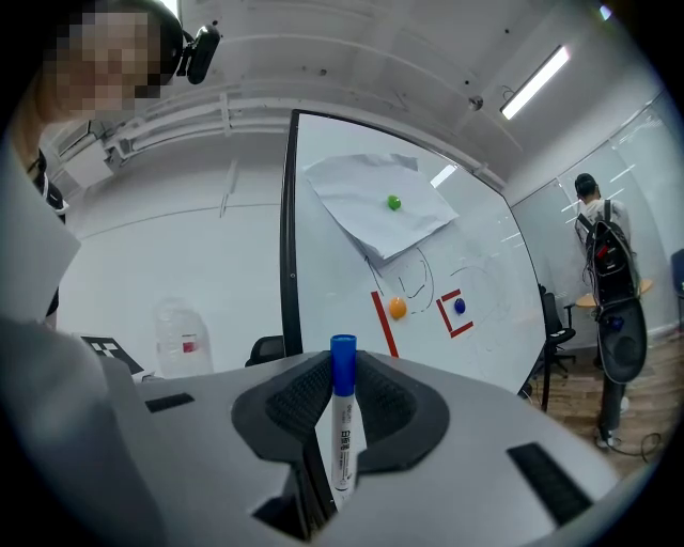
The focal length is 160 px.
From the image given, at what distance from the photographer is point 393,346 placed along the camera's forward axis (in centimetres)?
21.0

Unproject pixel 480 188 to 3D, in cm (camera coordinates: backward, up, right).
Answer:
(-56.1, 38.1, 62.9)

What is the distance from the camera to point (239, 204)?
3.948 ft

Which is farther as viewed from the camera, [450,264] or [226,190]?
[226,190]

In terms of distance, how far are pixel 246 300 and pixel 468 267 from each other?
1192 mm

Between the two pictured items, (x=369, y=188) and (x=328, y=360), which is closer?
(x=328, y=360)

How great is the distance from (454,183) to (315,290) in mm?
589

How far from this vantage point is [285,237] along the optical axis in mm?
209

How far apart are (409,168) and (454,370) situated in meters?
0.462

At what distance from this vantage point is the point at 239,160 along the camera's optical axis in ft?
4.357

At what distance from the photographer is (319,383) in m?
0.086

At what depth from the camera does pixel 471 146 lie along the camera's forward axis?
1.927m

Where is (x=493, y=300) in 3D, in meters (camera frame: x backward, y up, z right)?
(-0.329, -0.078, 0.392)

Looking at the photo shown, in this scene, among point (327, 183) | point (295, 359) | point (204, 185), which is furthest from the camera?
point (204, 185)

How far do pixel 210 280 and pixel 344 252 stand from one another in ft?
3.954

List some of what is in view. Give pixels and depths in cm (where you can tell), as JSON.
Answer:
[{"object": "whiteboard", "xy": [482, 288], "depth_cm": 32.2}, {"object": "marker", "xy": [342, 423]}]

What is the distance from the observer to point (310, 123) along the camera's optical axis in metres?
0.310

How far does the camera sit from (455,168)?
518mm
